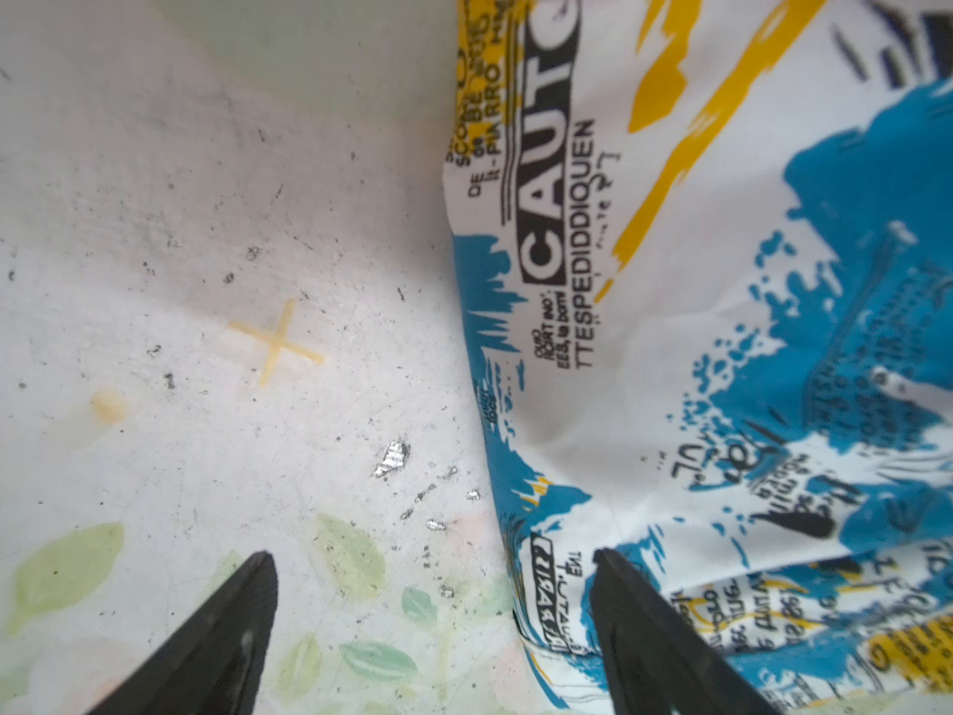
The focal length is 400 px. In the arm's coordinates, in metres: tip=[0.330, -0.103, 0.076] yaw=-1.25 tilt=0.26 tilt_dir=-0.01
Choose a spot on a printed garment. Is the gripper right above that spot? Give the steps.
Printed garment: pixel (737, 184)
Going straight down, the gripper lands at: (418, 447)
Gap right in the image ≈ 0.058 m
Gap up in the image ≈ 0.082 m
Image right, in the arm's axes = (cos(yaw), sin(yaw)) = (cos(-1.25), sin(-1.25)) = (0.315, -0.949)
Image up, in the arm's axes = (-sin(yaw), cos(yaw)) = (0.949, 0.315)
Move = gap right × image right + gap up × image up = 0.058 × (0.315, -0.949) + 0.082 × (0.949, 0.315) = (0.096, -0.029) m
Goal = tip + move = (0.330, -0.103) + (0.096, -0.029) = (0.426, -0.132) m
Length of the move = √(0.096² + (-0.029)²) = 0.100 m
Lined up (within 0.02 m)? 0.100 ≥ 0.02, so no
